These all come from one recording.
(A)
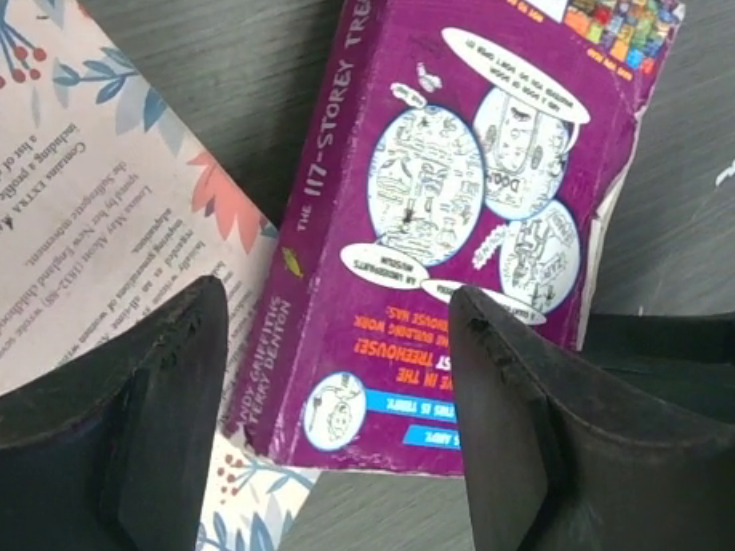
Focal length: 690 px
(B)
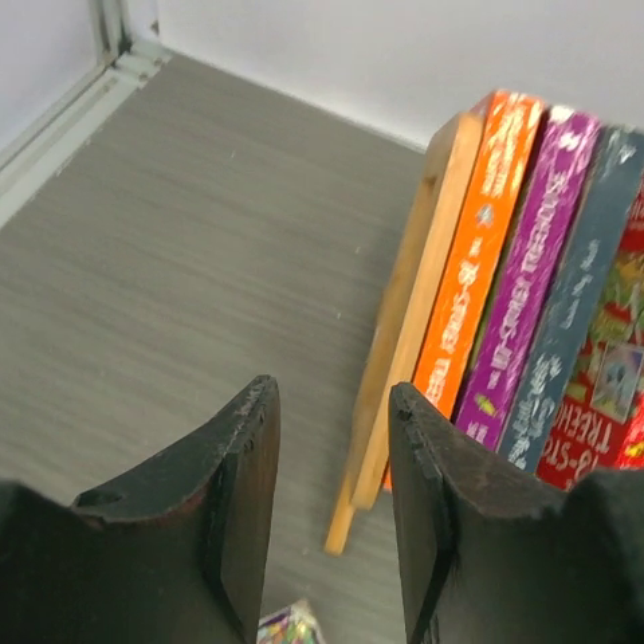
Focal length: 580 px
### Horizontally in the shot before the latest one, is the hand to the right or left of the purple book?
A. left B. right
A. left

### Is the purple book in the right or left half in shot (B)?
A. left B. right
B. right

